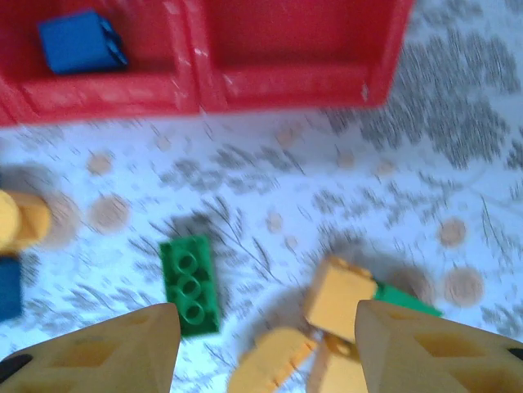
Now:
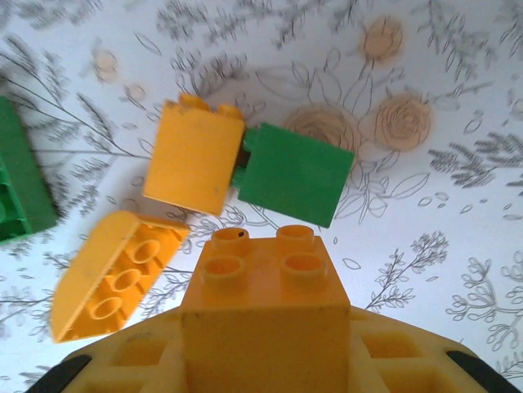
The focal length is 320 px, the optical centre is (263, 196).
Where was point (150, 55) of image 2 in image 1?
[305, 220]
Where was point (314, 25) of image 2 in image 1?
[410, 217]
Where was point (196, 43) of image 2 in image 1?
[335, 218]
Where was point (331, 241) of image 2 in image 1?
hidden
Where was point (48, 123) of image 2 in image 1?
[229, 253]
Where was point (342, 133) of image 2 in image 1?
[423, 289]
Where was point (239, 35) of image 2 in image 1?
[363, 217]
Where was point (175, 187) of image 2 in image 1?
[329, 319]
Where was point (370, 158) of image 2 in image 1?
[441, 308]
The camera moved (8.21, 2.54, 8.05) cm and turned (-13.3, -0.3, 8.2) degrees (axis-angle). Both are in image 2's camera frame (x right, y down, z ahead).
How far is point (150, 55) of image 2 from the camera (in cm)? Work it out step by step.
Match in image 1: (305, 220)
Lens distortion: small
Corrected for the turn = (305, 220) rotated by (13.3, 0.3, -8.2) degrees = (305, 139)
Disparity in x = 305 − 150 = 155 px
Pixels from centre = 305 − 263 = 42 px
Depth = (focal length × move right − pixels from centre × move ahead) ÷ disparity = (320 × 8.21 − 42 × 8.05) ÷ 155 = (2627.2 − 338.1) ÷ 155 = 2289.1 ÷ 155 = 14.8 cm
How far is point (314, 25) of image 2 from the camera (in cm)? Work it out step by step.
Match in image 1: (410, 217)
Lens distortion: small
Corrected for the turn = (410, 217) rotated by (13.3, 0.3, -8.2) degrees = (411, 120)
Disparity in x = 411 − 314 = 97 px
Pixels from centre = 411 − 263 = 148 px
Depth = (focal length × move right − pixels from centre × move ahead) ÷ disparity = (320 × 8.21 − 148 × 8.05) ÷ 97 = (2627.2 − 1191.4) ÷ 97 = 1435.8 ÷ 97 = 14.8 cm
